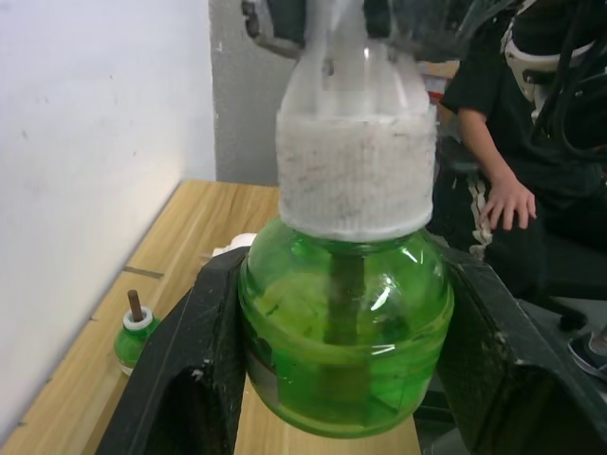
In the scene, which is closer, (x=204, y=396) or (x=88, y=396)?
(x=204, y=396)

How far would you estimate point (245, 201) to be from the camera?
1.829 ft

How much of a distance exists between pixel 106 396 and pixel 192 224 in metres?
0.24

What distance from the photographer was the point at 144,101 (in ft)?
1.39

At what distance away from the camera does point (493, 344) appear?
0.06m

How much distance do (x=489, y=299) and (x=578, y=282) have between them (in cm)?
100.6

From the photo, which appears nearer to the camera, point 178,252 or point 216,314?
point 216,314

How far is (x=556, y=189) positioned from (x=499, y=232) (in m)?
0.21

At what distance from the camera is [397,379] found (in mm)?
67

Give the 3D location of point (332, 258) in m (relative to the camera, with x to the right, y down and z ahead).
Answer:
(0.005, 0.005, 0.063)

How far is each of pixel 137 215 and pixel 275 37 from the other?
0.43 meters

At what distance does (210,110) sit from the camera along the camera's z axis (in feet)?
2.29

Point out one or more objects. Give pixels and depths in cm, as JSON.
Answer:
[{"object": "green liquid bottle", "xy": [347, 333], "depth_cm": 6.3}]

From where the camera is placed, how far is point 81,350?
0.32 metres

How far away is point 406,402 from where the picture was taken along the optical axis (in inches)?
2.84

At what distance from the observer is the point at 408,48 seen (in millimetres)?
55

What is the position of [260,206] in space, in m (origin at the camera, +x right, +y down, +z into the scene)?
(-0.062, -0.029, 0.549)

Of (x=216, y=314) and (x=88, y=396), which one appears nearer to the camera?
(x=216, y=314)
